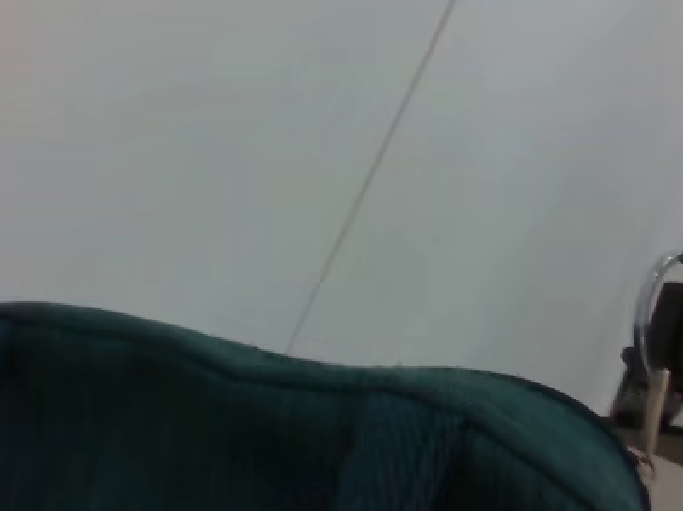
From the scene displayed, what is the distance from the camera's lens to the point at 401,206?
696 millimetres

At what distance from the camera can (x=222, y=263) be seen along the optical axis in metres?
0.572

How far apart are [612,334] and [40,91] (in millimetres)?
821

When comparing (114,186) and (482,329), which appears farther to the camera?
(482,329)

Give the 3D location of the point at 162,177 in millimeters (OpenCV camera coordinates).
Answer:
(-89, -39, 512)

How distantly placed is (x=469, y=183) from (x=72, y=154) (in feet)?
1.197

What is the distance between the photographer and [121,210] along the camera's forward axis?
1.633 feet

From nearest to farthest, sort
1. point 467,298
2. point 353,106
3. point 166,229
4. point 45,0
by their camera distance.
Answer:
point 45,0, point 166,229, point 353,106, point 467,298

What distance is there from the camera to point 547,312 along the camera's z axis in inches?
38.05

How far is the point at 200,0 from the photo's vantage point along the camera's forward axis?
488 mm

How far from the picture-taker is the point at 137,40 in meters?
0.467

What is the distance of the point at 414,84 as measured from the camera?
0.655 m

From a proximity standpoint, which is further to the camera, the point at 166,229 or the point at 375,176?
the point at 375,176

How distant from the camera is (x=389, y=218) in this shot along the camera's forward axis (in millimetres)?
690

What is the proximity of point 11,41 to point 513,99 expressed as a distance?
1.421 feet

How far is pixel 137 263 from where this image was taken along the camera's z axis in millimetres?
520

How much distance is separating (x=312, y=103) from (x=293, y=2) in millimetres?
63

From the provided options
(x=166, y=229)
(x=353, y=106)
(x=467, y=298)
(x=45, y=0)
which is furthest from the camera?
(x=467, y=298)

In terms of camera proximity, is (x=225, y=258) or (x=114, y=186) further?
(x=225, y=258)

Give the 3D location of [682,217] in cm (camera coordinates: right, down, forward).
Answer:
(37.4, -4.2, 116.1)

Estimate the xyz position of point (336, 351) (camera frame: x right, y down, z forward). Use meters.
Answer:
(-0.003, 0.066, 0.703)

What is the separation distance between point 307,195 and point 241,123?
8.3 centimetres

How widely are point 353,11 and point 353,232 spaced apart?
0.147 meters
